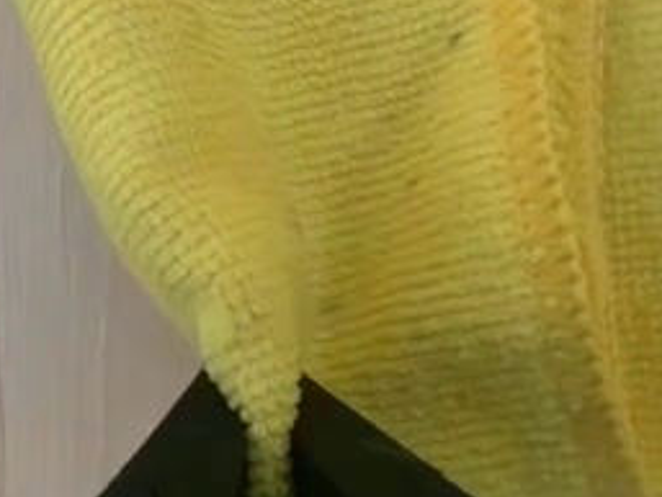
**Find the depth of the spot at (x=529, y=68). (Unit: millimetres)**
Somewhere near 108 millimetres.

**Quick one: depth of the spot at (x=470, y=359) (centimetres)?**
Maybe 11.0 centimetres.

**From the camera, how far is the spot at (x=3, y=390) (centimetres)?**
It's about 15.7 centimetres away.

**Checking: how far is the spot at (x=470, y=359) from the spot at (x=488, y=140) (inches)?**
Straight line: 1.1 inches.

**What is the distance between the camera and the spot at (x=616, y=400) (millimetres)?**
Around 110 millimetres.

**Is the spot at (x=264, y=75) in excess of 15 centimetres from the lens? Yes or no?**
No

